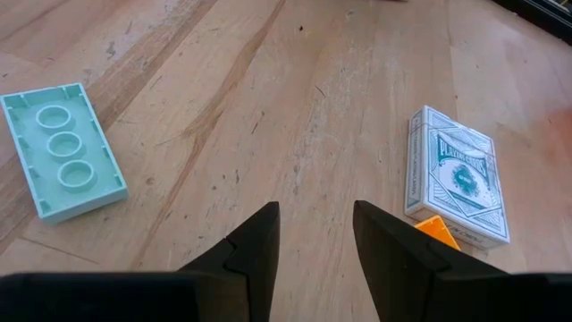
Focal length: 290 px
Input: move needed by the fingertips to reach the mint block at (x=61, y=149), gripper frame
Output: 4.4 in left; 0.6 in up; 1.0 in forward
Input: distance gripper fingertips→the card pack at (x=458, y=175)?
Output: 5.4 in
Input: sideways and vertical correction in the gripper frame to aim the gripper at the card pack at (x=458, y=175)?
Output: 4.1 in right; 0.8 in down
